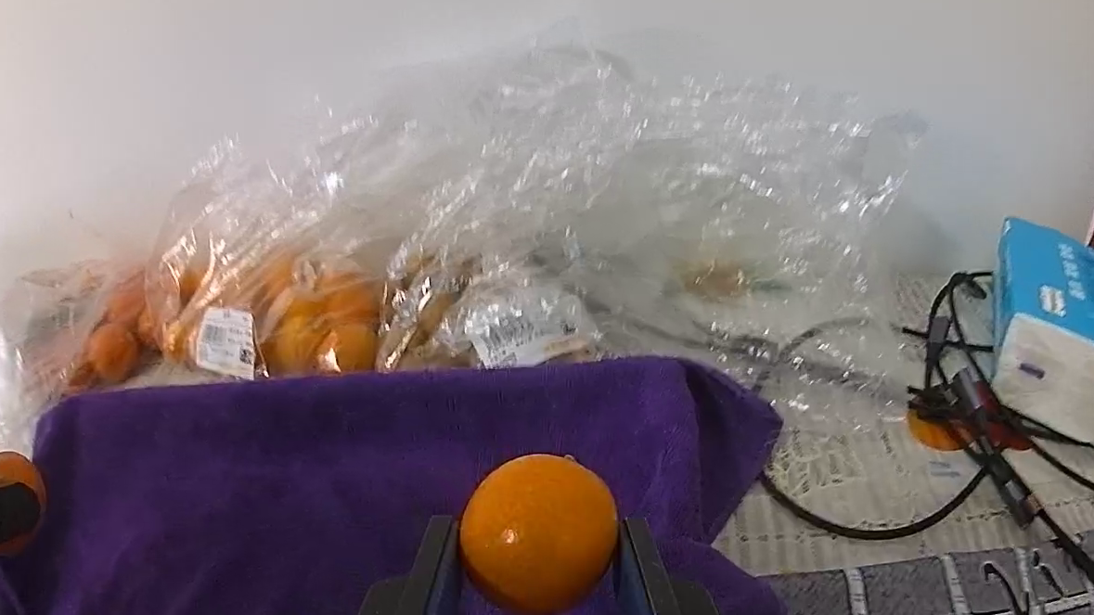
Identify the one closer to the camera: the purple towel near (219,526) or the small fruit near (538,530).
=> small fruit
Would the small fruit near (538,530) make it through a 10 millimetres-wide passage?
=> No
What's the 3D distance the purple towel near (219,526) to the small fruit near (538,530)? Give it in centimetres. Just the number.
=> 19.1
